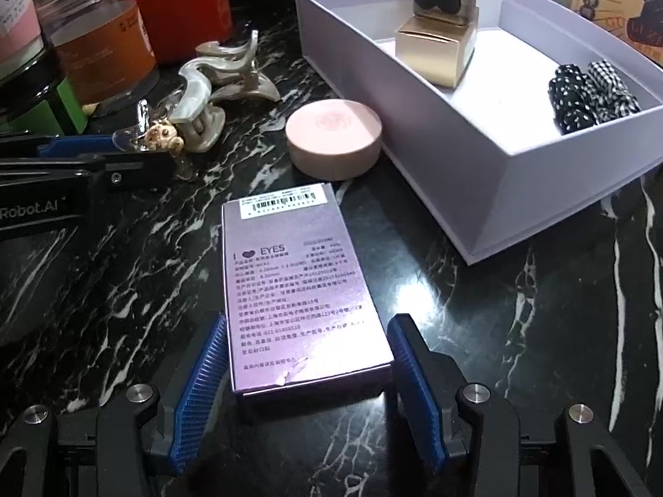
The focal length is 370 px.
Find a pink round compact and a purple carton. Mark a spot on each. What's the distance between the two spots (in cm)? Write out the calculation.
Pink round compact: at (334, 138), depth ≈ 17.8 cm
Purple carton: at (301, 312), depth ≈ 11.9 cm
Offset across the image ≈ 7.2 cm
Depth offset = 17.8 − 11.9 = 5.9 cm
Distance = √(offset across the image² + depth offset²) = √(7.2² + 5.9²) = 9.3 cm
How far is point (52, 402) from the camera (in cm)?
12.0
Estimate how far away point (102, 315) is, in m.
0.149
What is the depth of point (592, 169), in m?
0.135
